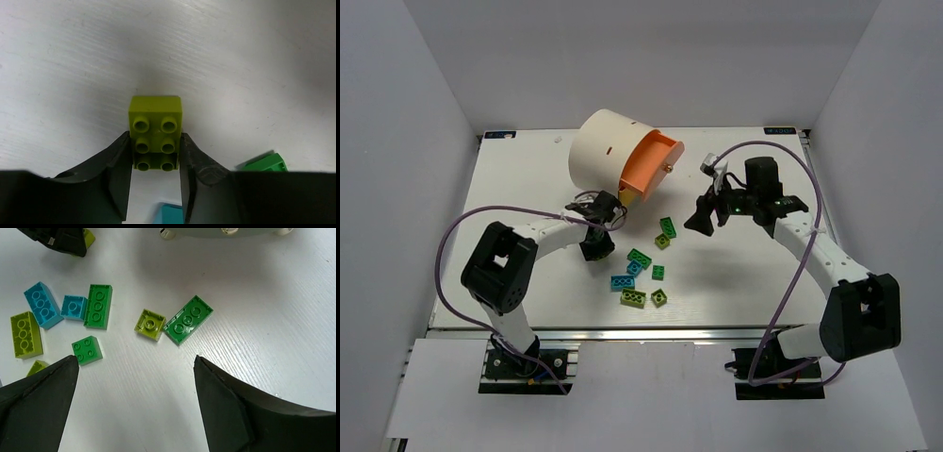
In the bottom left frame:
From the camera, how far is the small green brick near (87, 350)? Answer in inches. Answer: Approx. 12.5 inches.
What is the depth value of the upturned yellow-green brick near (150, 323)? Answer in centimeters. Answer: Approx. 31.8 centimeters.
